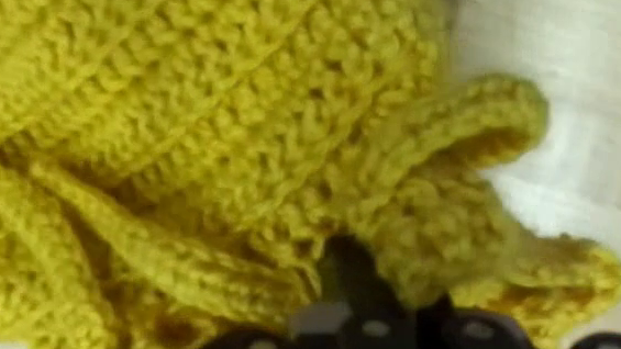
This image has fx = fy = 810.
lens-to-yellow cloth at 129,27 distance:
7 inches.
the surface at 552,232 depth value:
10 inches.
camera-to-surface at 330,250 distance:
7 inches.
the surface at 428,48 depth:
7 inches.
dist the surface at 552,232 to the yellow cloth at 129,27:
6 inches.
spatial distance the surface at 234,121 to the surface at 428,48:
2 inches.
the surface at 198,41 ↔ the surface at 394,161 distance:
2 inches.
